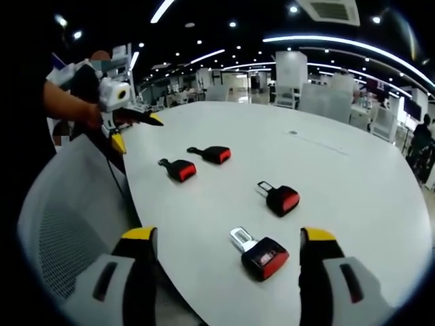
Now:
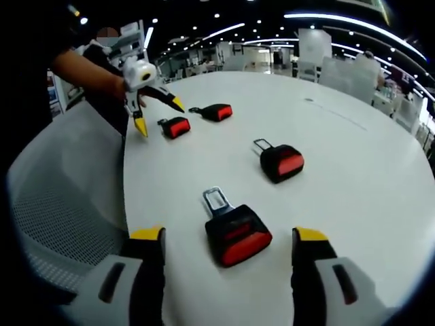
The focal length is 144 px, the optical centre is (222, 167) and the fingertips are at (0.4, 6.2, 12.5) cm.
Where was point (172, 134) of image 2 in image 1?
[180, 177]
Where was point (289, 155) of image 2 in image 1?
[289, 195]
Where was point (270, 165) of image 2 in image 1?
[275, 203]
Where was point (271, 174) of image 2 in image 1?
[277, 210]
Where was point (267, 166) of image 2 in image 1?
[272, 204]
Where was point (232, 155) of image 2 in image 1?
[241, 197]
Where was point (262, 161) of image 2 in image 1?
[267, 201]
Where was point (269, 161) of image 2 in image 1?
[273, 201]
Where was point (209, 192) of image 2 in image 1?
[235, 232]
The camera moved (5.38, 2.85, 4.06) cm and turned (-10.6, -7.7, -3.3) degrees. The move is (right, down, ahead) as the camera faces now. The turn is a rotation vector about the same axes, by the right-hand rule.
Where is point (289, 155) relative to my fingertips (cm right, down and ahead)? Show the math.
Same point in image 1: (289, 195)
Lens distortion: too large to triangulate
Estimated depth ≈ 16.5 cm
Right of the camera ≈ 8.3 cm
Down from the camera ≈ -1.5 cm
From the fingertips = (right, down, depth) − fingertips = (8.3, -1.5, 16.5) − (0.4, 6.2, 12.5) = (7.9, -7.7, 4.0) cm
Between the fingers? no
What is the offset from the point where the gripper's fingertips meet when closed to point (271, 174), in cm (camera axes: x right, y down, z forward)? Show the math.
Same point in image 1: (277, 210)
Lens distortion: too large to triangulate
Estimated depth ≈ 17.2 cm
Right of the camera ≈ 6.1 cm
Down from the camera ≈ 0.9 cm
From the fingertips = (right, down, depth) − fingertips = (6.1, 0.9, 17.2) − (0.4, 6.2, 12.5) = (5.7, -5.3, 4.7) cm
Between the fingers? no
